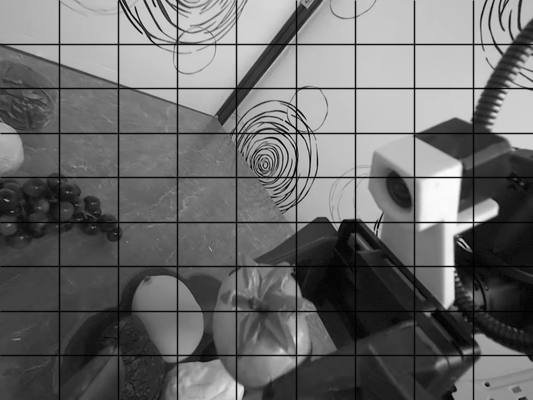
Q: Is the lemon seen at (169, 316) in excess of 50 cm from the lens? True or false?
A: false
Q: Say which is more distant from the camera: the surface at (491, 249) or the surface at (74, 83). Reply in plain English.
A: That would be the surface at (74, 83).
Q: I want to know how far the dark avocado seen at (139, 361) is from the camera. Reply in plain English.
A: 22.0 cm, roughly.
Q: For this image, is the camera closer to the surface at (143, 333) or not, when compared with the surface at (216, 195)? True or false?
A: true
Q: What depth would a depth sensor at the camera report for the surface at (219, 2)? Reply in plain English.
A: The depth is 63.3 cm.
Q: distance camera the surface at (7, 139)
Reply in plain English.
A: Roughly 26.2 cm from the viewpoint.
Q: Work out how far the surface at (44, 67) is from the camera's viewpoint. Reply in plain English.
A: Roughly 43.8 cm from the viewpoint.
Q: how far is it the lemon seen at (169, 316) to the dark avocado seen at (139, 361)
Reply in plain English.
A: ~4.4 cm
